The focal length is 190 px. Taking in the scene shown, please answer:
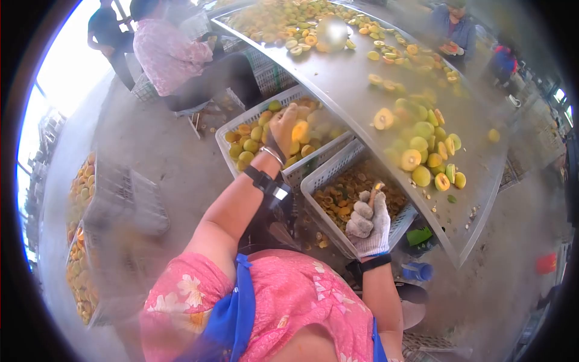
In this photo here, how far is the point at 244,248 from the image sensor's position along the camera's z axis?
0.444 meters

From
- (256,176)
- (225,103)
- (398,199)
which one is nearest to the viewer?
(256,176)

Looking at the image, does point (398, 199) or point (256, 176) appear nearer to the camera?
point (256, 176)

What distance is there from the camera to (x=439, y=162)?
43.8 cm

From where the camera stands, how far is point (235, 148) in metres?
0.705

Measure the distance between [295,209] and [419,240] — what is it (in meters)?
0.559

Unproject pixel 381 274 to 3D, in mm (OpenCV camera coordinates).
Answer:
(174, 197, 322)

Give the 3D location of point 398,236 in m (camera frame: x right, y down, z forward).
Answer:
(0.329, 0.187, 0.525)

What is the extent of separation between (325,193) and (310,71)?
524 millimetres

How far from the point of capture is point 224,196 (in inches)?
13.66

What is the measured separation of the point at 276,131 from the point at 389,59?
748 mm

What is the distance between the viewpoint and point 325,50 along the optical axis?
726 mm

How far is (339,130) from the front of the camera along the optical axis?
73.1 cm

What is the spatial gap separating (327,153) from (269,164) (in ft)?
1.353

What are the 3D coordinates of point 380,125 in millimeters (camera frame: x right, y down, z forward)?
(254, -170, 518)

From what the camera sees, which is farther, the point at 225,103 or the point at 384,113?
the point at 225,103

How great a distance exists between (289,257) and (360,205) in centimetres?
18.6

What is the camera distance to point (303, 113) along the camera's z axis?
45.1 cm

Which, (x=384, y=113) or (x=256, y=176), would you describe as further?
(x=384, y=113)

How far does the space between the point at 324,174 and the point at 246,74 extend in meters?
0.640

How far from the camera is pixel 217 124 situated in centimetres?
107.0

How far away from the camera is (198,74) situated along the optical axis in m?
0.674

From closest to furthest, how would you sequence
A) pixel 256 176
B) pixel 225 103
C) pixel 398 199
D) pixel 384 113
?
pixel 256 176, pixel 384 113, pixel 398 199, pixel 225 103
